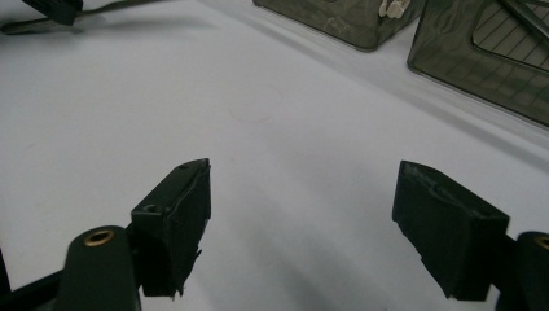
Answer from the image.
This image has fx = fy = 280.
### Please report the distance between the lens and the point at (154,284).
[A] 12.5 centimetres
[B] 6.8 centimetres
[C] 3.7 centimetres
B

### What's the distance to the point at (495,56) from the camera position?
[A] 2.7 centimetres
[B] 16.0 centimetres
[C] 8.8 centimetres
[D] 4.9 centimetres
B

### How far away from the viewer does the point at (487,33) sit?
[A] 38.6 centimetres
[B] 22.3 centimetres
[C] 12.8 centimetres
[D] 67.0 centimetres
B

